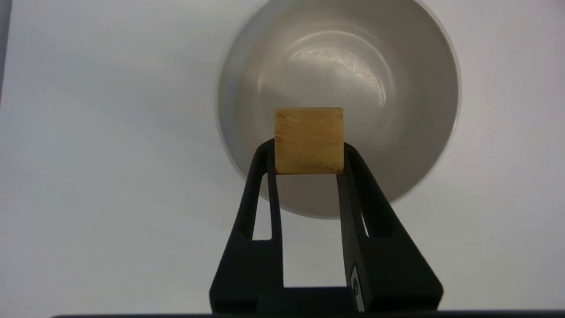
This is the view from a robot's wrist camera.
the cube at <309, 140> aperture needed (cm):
2.7
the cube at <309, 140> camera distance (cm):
11.0
